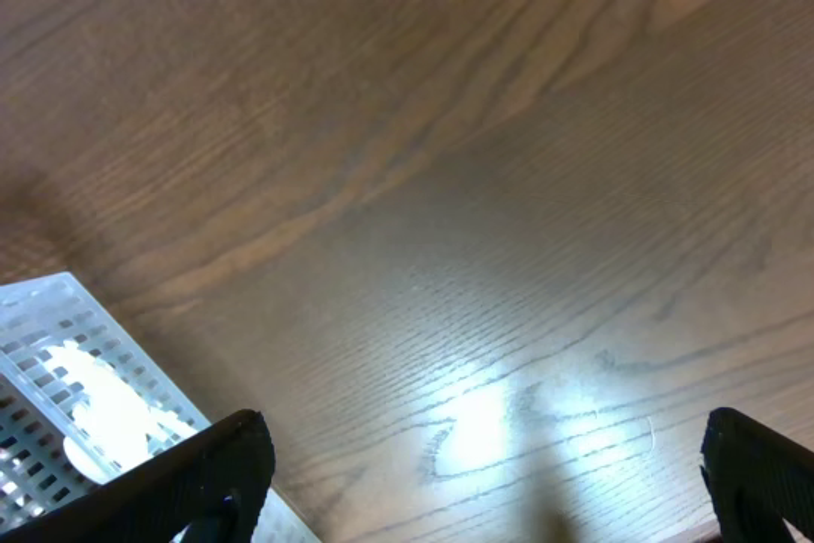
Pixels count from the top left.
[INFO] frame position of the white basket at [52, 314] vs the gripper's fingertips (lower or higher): higher
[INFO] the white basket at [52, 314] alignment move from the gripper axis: 11.5 in left, 3.7 in down
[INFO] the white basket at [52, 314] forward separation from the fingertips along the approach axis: 8.4 in
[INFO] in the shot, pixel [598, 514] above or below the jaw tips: below
